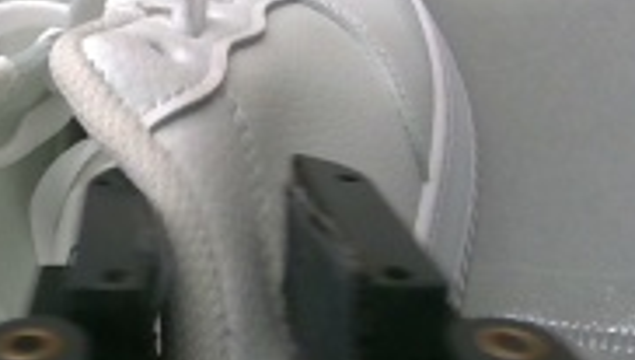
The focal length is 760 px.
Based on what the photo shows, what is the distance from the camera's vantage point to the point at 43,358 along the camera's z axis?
0.067 m

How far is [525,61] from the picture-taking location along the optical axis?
0.732 ft

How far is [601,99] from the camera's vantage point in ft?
0.681

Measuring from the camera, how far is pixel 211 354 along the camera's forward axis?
0.090 meters

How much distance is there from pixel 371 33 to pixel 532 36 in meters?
0.075

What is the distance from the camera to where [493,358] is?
73 mm

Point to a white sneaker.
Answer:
(256, 110)

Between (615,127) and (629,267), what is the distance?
38mm

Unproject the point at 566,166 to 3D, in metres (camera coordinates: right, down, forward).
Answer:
(0.058, -0.003, 0.200)

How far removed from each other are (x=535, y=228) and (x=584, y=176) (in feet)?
0.058

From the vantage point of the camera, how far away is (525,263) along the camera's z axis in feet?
0.615

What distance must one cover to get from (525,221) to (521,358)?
124mm

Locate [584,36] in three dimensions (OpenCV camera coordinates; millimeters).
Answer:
(69, -38, 221)

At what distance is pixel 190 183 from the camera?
0.094 m

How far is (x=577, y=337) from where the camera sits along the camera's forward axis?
6.83 inches
